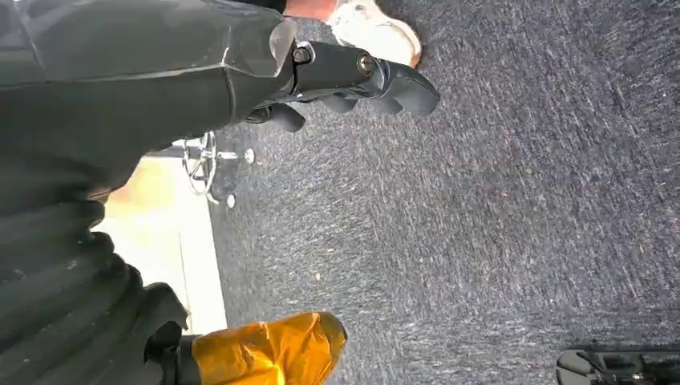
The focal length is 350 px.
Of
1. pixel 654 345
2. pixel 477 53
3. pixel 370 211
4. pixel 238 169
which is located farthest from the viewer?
pixel 238 169

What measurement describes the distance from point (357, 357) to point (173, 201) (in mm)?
822

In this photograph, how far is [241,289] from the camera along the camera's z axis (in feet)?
3.736

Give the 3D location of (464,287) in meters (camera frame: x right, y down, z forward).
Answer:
(0.201, 0.154, 0.595)

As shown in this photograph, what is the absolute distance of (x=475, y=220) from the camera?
1.888 feet

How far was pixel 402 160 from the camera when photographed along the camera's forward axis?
0.672 metres

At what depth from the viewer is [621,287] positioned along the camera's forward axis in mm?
442

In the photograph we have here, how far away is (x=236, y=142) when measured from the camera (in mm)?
1106

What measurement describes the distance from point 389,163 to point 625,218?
387 millimetres

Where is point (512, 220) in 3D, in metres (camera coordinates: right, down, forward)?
(0.254, 0.035, 0.534)

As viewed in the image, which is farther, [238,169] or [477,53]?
[238,169]

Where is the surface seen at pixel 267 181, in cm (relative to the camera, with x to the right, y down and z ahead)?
(-23.4, -4.9, 99.7)

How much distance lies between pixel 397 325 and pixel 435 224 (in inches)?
9.04

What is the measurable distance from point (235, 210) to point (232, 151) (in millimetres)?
194

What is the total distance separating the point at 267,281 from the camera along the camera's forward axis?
1025 mm

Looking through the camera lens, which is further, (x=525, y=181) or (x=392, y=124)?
(x=392, y=124)

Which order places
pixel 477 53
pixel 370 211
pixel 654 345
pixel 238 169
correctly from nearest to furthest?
pixel 654 345 < pixel 477 53 < pixel 370 211 < pixel 238 169

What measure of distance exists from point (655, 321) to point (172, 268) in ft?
3.972

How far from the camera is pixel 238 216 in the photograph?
3.673 ft

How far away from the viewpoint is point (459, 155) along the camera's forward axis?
59.0cm

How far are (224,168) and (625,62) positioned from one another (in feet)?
3.491

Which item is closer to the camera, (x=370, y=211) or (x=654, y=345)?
(x=654, y=345)

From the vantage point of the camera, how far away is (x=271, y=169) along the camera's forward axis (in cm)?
98.1
